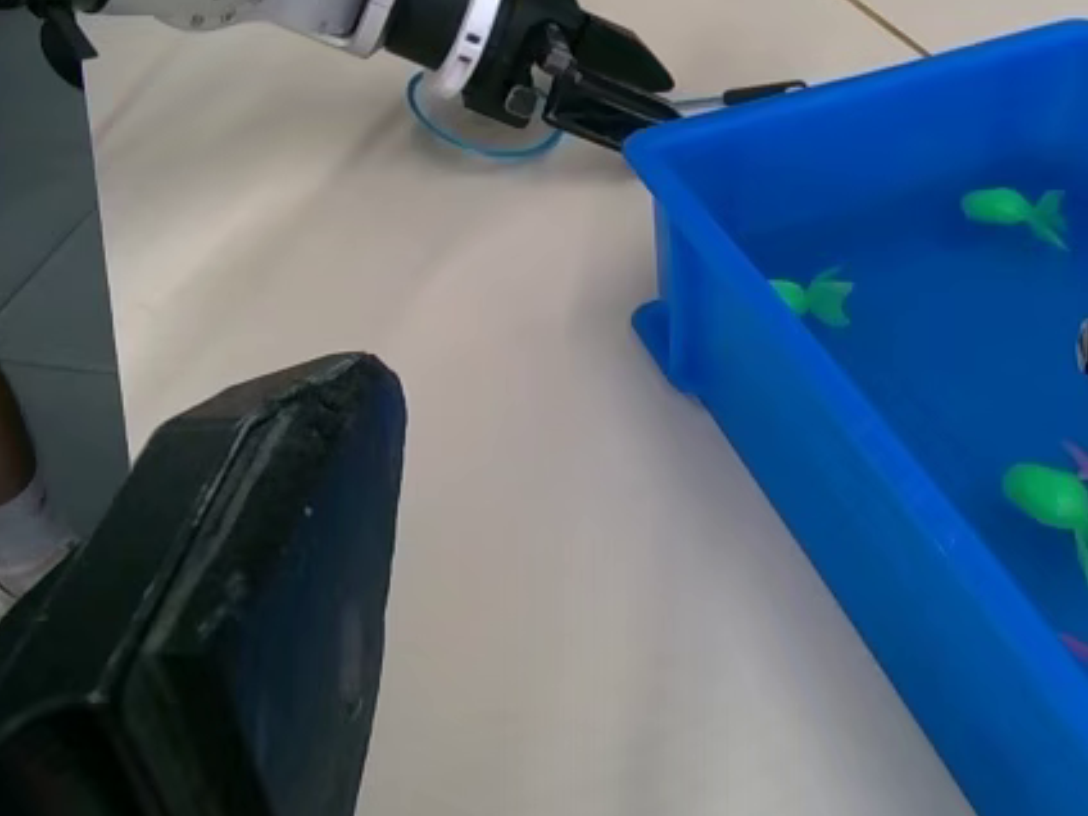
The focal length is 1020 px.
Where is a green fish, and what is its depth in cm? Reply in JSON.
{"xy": [1002, 206], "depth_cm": 37.0}
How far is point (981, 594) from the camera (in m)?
0.20
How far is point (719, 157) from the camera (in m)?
0.32
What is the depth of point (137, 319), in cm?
36.7
